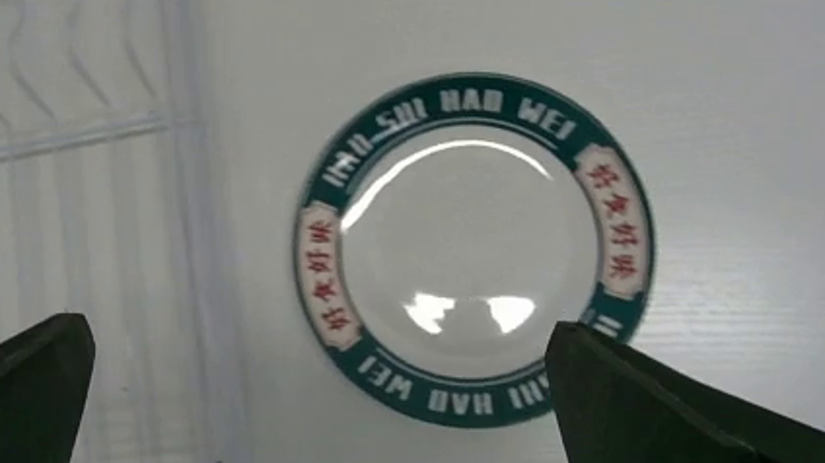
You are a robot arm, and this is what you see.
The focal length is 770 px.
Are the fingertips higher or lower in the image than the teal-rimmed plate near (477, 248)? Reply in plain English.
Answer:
In the image, the fingertips appear lower than the teal-rimmed plate near (477, 248).
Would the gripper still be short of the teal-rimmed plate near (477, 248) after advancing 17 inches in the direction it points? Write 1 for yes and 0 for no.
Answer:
0
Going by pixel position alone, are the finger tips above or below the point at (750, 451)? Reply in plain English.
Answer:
In the shot, the finger tips are above the point at (750, 451).
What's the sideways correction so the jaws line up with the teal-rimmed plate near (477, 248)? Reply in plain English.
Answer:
That's 3.3 inches to the right.
